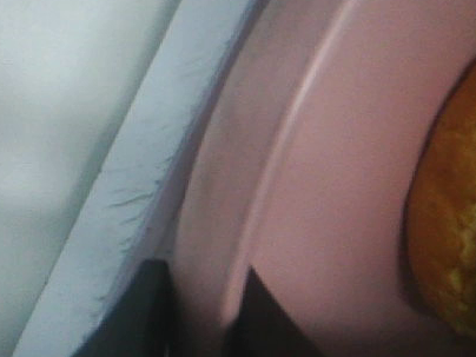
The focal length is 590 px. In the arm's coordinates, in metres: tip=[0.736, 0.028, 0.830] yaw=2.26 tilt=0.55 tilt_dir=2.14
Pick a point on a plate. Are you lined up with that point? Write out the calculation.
Plate: pixel (332, 194)
Going straight down, the gripper lands at: (64, 168)
Gap right in the picture ≈ 0.048 m
Gap up in the picture ≈ 0.007 m (as if seen from straight overhead; perspective puts the point's pixel below the landing spot)
Picture right, in the arm's axes = (cos(yaw), sin(yaw)) = (cos(2.26), sin(2.26)) = (-0.636, 0.772)
Picture up, in the arm's axes = (-sin(yaw), cos(yaw)) = (-0.772, -0.636)
Move = gap right · picture right + gap up · picture up = 0.048 · (-0.636, 0.772) + 0.007 · (-0.772, -0.636) = (-0.036, 0.033) m
Target = tip + move = (0.736, 0.028) + (-0.036, 0.033) = (0.700, 0.061) m
Distance to move = √((-0.036)² + 0.033²) = 0.049 m
Lined up (within 0.02 m)? 0.049 ≥ 0.02, so no
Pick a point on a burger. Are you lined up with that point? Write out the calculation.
Burger: pixel (475, 194)
Going straight down, the gripper lands at: (64, 168)
Gap right in the picture ≈ 0.080 m
Gap up in the picture ≈ 0.006 m (as if seen from straight overhead; perspective puts the point's pixel below the landing spot)
Picture right, in the arm's axes = (cos(yaw), sin(yaw)) = (cos(2.26), sin(2.26)) = (-0.636, 0.772)
Picture up, in the arm's axes = (-sin(yaw), cos(yaw)) = (-0.772, -0.636)
Move = gap right · picture right + gap up · picture up = 0.080 · (-0.636, 0.772) + 0.006 · (-0.772, -0.636) = (-0.056, 0.058) m
Target = tip + move = (0.736, 0.028) + (-0.056, 0.058) = (0.680, 0.086) m
Distance to move = √((-0.056)² + 0.058²) = 0.081 m
Lined up (within 0.02 m)? 0.081 ≥ 0.02, so no
